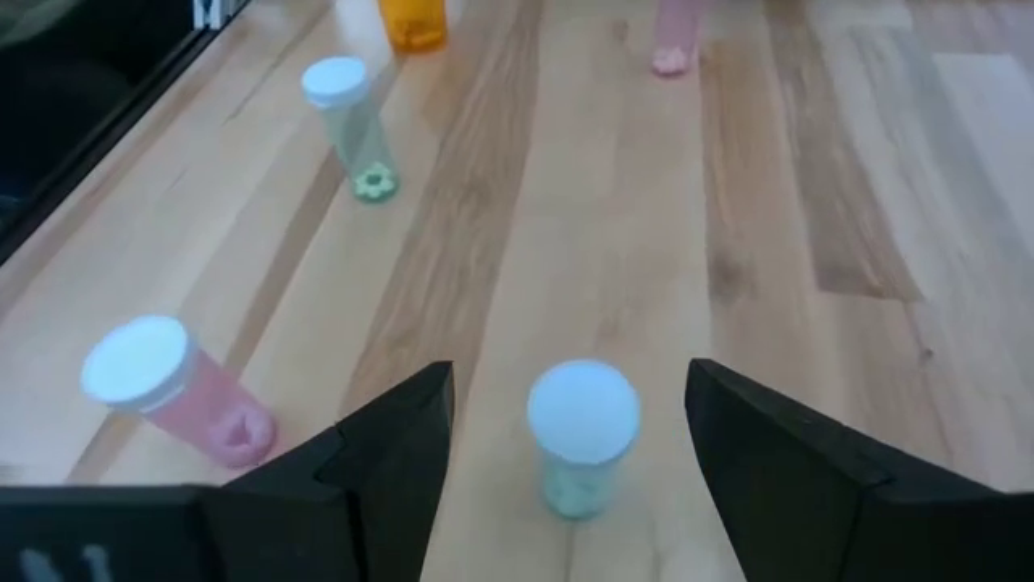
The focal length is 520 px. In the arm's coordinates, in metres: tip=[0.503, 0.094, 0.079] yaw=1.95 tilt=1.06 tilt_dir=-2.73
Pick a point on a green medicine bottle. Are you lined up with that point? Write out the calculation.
Green medicine bottle: pixel (584, 435)
Where the gripper would land if lowered straight down: (574, 416)
Offset right in the image ≈ 0.003 m
Offset up in the image ≈ -0.004 m
Image right, in the arm's axes = (cos(yaw), sin(yaw)) = (cos(1.95), sin(1.95)) = (-0.370, 0.929)
Image up, in the arm's axes = (-sin(yaw), cos(yaw)) = (-0.929, -0.370)
Move = offset right × image right + offset up × image up = 0.003 × (-0.370, 0.929) + (-0.004) × (-0.929, -0.370) = (0.003, 0.004) m
Goal = tip + move = (0.503, 0.094) + (0.003, 0.004) = (0.506, 0.098) m
Length of the move = √(0.003² + 0.004²) = 0.005 m
Lined up (within 0.02 m)? 0.005 < 0.02, so yes
